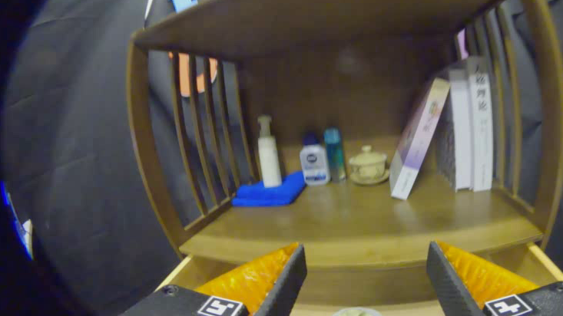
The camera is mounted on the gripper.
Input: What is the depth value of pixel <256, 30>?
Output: 382 mm
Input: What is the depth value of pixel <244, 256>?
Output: 322 mm
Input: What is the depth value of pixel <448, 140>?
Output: 363 mm
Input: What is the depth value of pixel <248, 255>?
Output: 322 mm
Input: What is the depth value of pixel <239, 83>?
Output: 599 mm
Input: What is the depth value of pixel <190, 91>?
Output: 451 mm
